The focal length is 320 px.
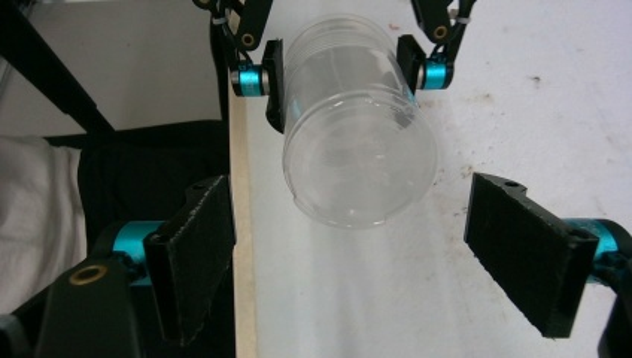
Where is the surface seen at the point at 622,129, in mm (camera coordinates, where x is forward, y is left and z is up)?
(263, -251, 41)

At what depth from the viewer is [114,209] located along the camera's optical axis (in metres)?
0.381

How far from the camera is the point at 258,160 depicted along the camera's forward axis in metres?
0.264

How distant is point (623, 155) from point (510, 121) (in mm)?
87

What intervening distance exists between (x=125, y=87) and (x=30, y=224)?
0.818 metres

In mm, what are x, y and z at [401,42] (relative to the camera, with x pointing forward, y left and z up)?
(159, -43, 68)

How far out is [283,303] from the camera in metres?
0.222

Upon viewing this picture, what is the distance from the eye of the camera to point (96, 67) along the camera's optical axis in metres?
1.035

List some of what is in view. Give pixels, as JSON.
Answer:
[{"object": "clear plastic cup", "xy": [356, 142]}]

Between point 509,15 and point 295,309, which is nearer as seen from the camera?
point 295,309

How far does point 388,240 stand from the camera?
9.27 inches

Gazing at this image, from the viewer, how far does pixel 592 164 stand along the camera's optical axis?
0.252 metres

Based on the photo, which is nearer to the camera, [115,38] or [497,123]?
[497,123]

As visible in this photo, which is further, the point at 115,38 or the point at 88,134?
the point at 115,38

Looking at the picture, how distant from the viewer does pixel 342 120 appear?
11.0cm

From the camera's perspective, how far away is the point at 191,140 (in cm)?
47.6

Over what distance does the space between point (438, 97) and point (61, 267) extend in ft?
1.346

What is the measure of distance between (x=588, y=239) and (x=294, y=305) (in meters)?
0.188
